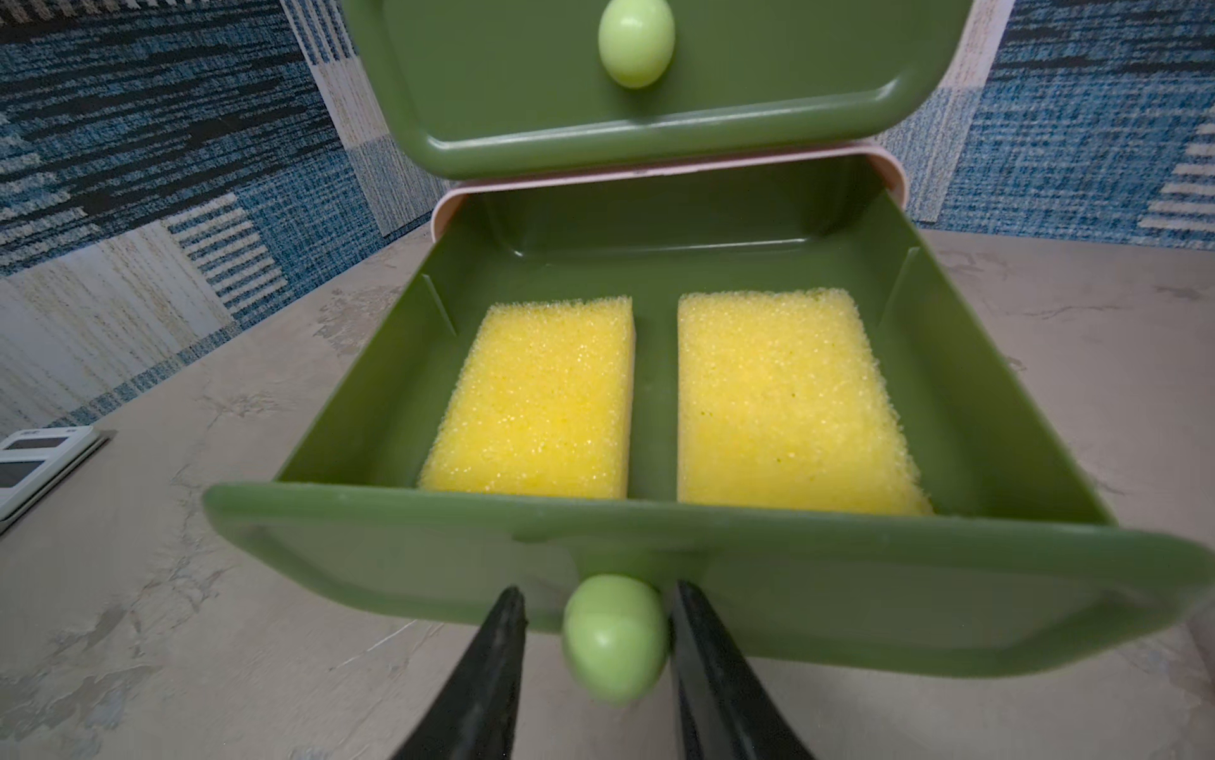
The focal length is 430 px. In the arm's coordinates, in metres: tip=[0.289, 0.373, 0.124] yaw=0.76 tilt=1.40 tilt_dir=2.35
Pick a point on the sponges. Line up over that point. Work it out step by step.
Sponges: at (532, 401)
Spot straight below the gripper: (602, 620)
Gap right in the picture ≈ -0.028 m
Gap up in the picture ≈ 0.082 m
Picture right, in the arm's axes = (cos(yaw), sin(yaw)) = (cos(0.76), sin(0.76)) = (0.725, 0.689)
Picture up, in the arm's axes = (-sin(yaw), cos(yaw)) = (-0.689, 0.725)
Move = gap right * picture right + gap up * picture up = -0.028 * (0.725, 0.689) + 0.082 * (-0.689, 0.725) = (-0.077, 0.040) m
Target = tip + move = (0.289, 0.373) + (-0.077, 0.040) = (0.212, 0.413) m
Length of the move = sqrt((-0.077)^2 + 0.040^2) = 0.087 m
Lined up before moving (within 0.02 m)? 0.087 >= 0.02, so no
